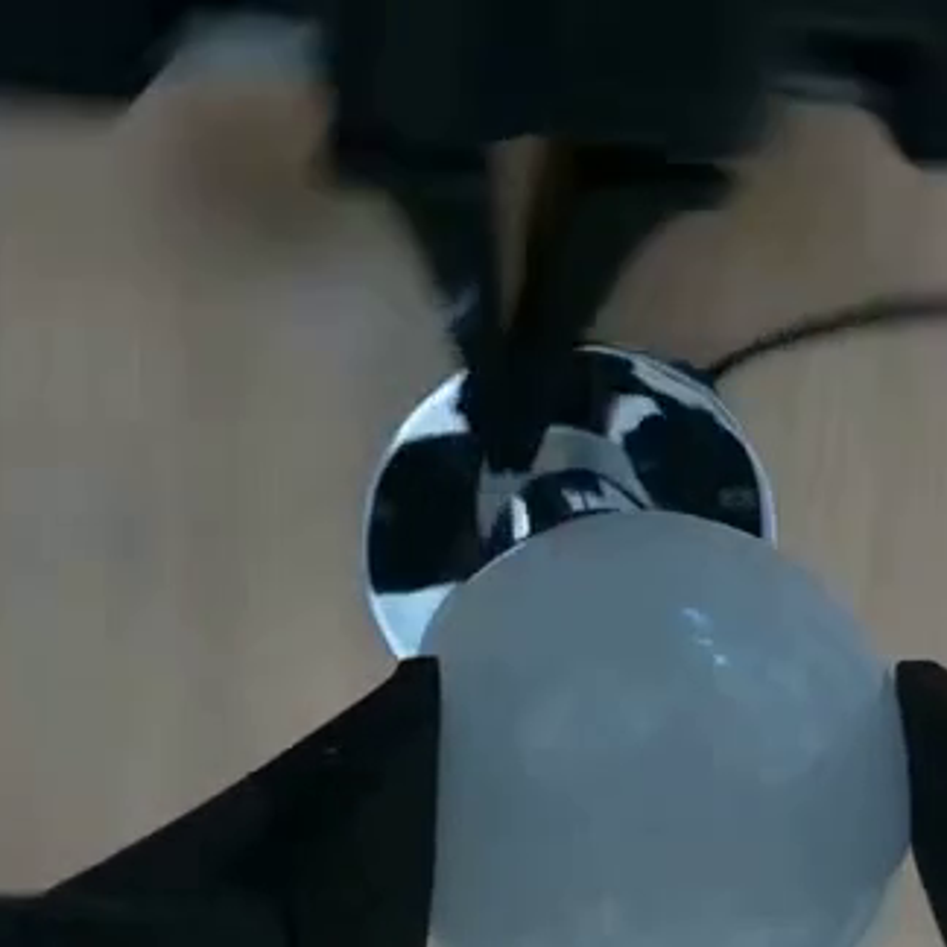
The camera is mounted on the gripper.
Give the up/down error between the gripper's forward axis and the bulb at <673, 805>, measured in the wrist camera view. Use cm.
Down: 0.3cm.

